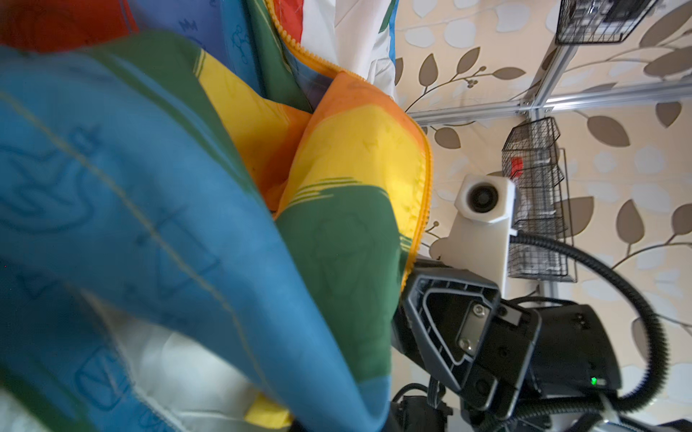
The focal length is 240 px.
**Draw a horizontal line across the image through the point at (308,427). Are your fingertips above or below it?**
Above

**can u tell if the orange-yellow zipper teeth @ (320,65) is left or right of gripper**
Left

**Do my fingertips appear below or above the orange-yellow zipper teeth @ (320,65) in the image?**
Below

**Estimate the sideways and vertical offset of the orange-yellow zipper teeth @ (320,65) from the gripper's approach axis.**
Left 1.5 cm, up 10.1 cm

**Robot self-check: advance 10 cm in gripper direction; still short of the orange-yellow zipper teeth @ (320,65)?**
Yep

